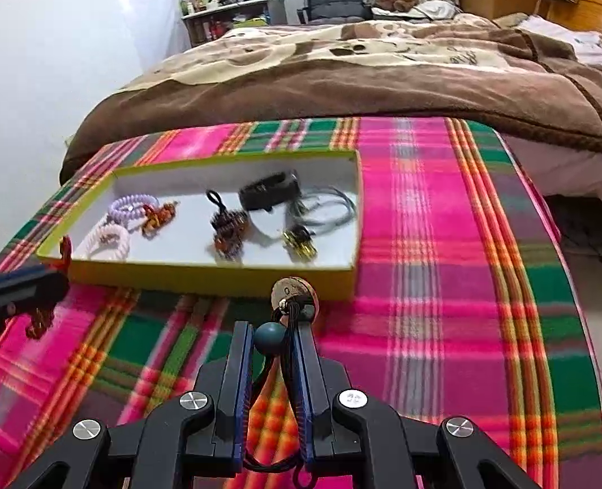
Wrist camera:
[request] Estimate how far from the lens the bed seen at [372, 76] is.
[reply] 0.784 m
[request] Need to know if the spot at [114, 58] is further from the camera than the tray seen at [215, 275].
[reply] yes
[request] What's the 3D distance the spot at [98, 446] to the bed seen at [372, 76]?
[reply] 0.891 m
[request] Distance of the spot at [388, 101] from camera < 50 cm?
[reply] no
